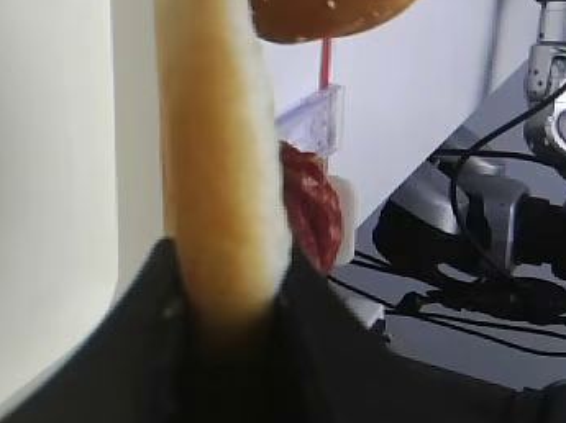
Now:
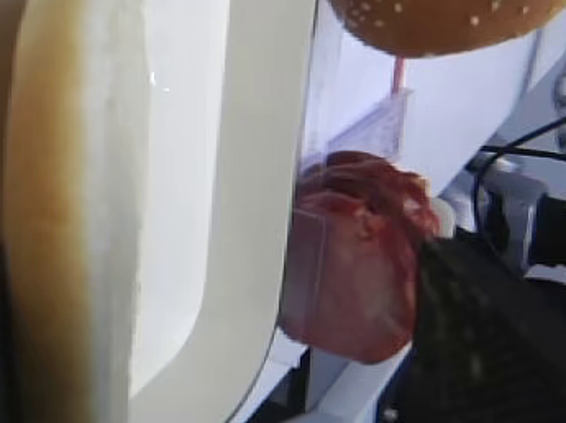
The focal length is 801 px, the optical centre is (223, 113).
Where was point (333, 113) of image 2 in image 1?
hidden
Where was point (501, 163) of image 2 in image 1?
[480, 165]
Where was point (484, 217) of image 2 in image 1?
[465, 218]
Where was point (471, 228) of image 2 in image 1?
[451, 229]
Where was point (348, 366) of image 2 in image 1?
hidden
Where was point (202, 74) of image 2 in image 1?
[87, 68]
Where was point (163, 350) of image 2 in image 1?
[73, 329]
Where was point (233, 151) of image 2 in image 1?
[128, 140]
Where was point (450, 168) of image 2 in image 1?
[403, 166]
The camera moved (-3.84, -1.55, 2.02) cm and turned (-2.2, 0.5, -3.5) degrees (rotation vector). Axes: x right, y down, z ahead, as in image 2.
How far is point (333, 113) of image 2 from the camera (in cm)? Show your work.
Match in image 1: hidden, so can't triangulate
Depth ≈ 34.8 cm
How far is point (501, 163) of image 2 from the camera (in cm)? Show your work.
Match in image 1: (480, 165)
Lens distortion: small
Without the rotation = (480, 165) rotated by (2.2, -0.5, 3.5) degrees = (469, 149)
Disparity in x = 469 - 501 = -32 px
Pixels from centre = 469 - 223 = 246 px
Depth = (focal length · move right - pixels from centre · move ahead) / disparity = (801 · (-3.84) - 246 · 2.02) / (-32) = (-3075.84 - 496.92) / (-32) = -3572.76 / (-32) = 111.6 cm
